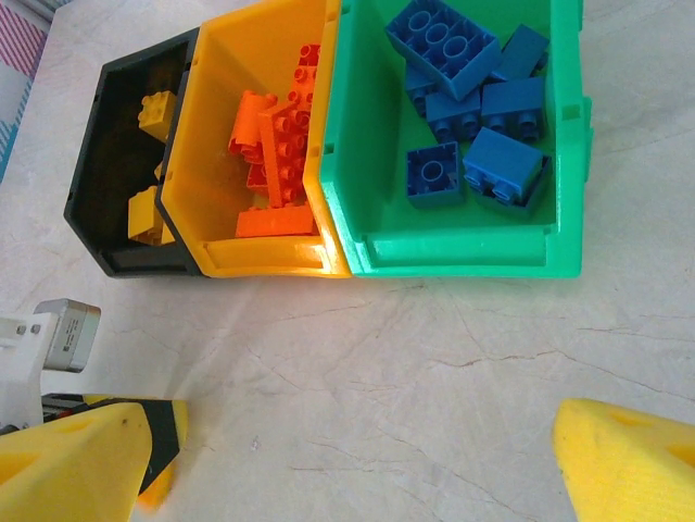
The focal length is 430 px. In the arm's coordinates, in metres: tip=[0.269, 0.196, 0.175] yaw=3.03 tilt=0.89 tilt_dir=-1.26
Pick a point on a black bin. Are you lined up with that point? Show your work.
Black bin: pixel (106, 136)
Where the gripper would land if lowered straight down: (486, 413)
Gap right in the picture ≈ -0.275 m
Gap up in the picture ≈ 0.226 m
Picture right, in the arm's axes = (cos(yaw), sin(yaw)) = (cos(3.03), sin(3.03)) = (-0.994, 0.111)
Picture up, in the arm's axes = (-sin(yaw), cos(yaw)) = (-0.111, -0.994)
Move = gap right × picture right + gap up × picture up = -0.275 × (-0.994, 0.111) + 0.226 × (-0.111, -0.994) = (0.248, -0.255) m
New position = tip + move = (0.269, 0.196) + (0.248, -0.255) = (0.517, -0.059) m
Length of the move = √(0.248² + (-0.255)²) = 0.356 m
Lined up (within 0.02 m)? 0.356 ≥ 0.02, so no
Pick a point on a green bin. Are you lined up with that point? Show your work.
Green bin: pixel (358, 163)
Where the gripper would land if lowered straight down: (486, 413)
Gap right in the picture ≈ -0.042 m
Gap up in the picture ≈ 0.132 m
Picture right, in the arm's axes = (cos(yaw), sin(yaw)) = (cos(3.03), sin(3.03)) = (-0.994, 0.111)
Picture up, in the arm's axes = (-sin(yaw), cos(yaw)) = (-0.111, -0.994)
Move = gap right × picture right + gap up × picture up = -0.042 × (-0.994, 0.111) + 0.132 × (-0.111, -0.994) = (0.027, -0.136) m
New position = tip + move = (0.269, 0.196) + (0.027, -0.136) = (0.296, 0.060) m
Length of the move = √(0.027² + (-0.136)²) = 0.139 m
Lined up (within 0.02 m)? 0.139 ≥ 0.02, so no
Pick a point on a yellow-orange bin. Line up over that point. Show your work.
Yellow-orange bin: pixel (212, 109)
Where the gripper would land if lowered straight down: (486, 413)
Gap right in the picture ≈ -0.154 m
Gap up in the picture ≈ 0.208 m
Picture right, in the arm's axes = (cos(yaw), sin(yaw)) = (cos(3.03), sin(3.03)) = (-0.994, 0.111)
Picture up, in the arm's axes = (-sin(yaw), cos(yaw)) = (-0.111, -0.994)
Move = gap right × picture right + gap up × picture up = -0.154 × (-0.994, 0.111) + 0.208 × (-0.111, -0.994) = (0.130, -0.224) m
New position = tip + move = (0.269, 0.196) + (0.130, -0.224) = (0.399, -0.028) m
Length of the move = √(0.130² + (-0.224)²) = 0.259 m
Lined up to begin with (within 0.02 m)? 0.259 ≥ 0.02, so no
